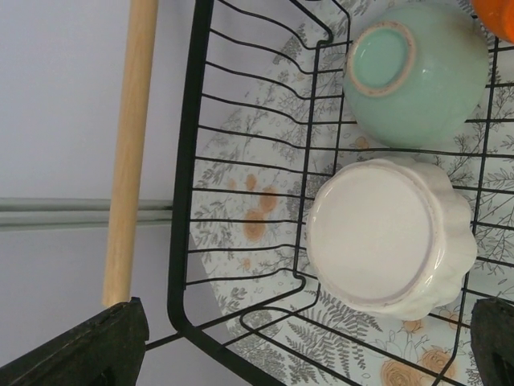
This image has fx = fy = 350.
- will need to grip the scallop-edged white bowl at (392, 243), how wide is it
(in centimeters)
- 13.3 cm.
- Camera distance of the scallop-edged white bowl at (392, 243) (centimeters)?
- 25.7 cm.
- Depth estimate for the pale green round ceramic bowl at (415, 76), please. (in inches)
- 9.4 in.
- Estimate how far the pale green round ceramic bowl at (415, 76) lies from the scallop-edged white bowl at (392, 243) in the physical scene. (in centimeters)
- 11.9 cm.
